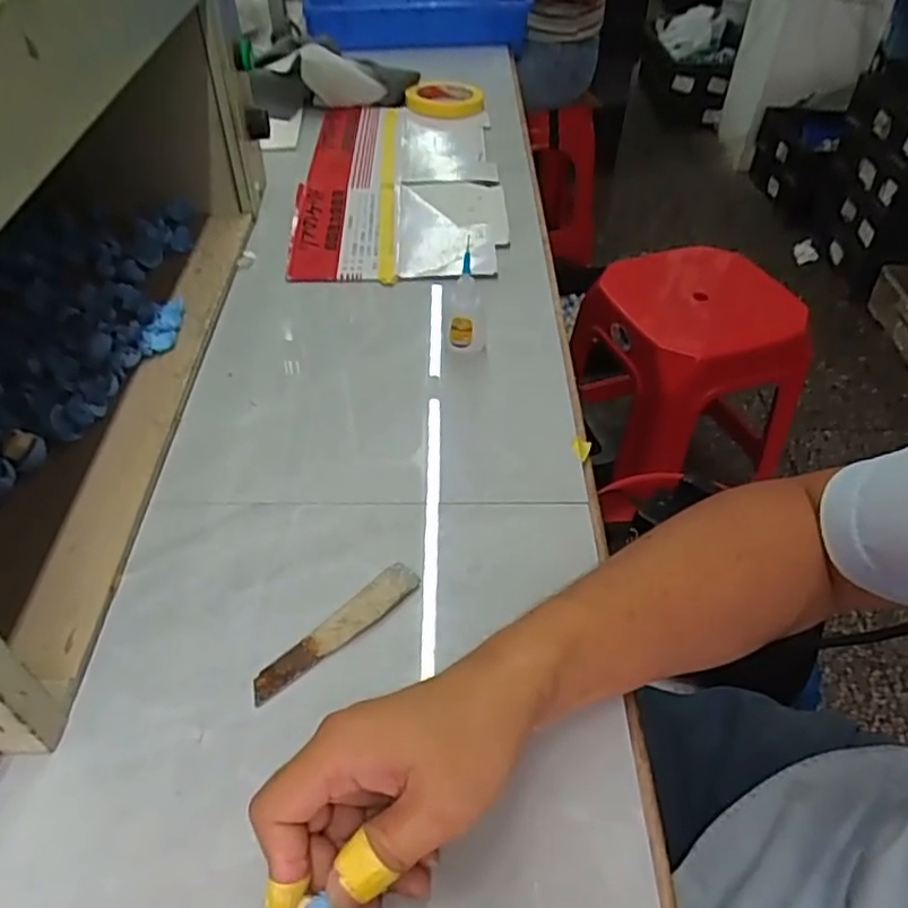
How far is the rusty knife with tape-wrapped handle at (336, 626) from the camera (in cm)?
42.4
